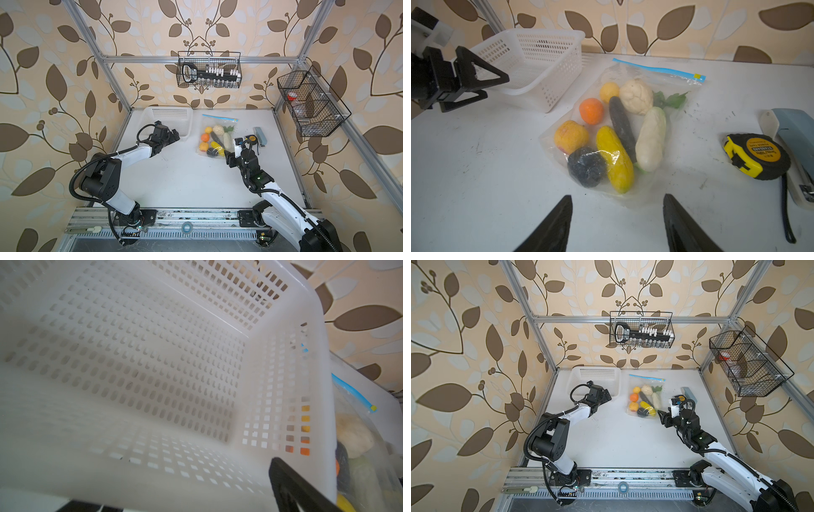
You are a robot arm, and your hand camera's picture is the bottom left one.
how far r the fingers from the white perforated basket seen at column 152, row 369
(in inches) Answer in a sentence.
The gap between the jaw tips and the white perforated basket seen at column 152, row 369 is about 5.1 inches.

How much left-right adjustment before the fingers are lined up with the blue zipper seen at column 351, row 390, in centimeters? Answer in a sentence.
The side offset from the fingertips to the blue zipper seen at column 351, row 390 works out to 34.5 centimeters to the right.

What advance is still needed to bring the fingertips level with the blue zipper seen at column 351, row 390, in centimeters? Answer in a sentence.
The remaining forward travel before the fingers are even with the blue zipper seen at column 351, row 390 is 21.3 centimeters.

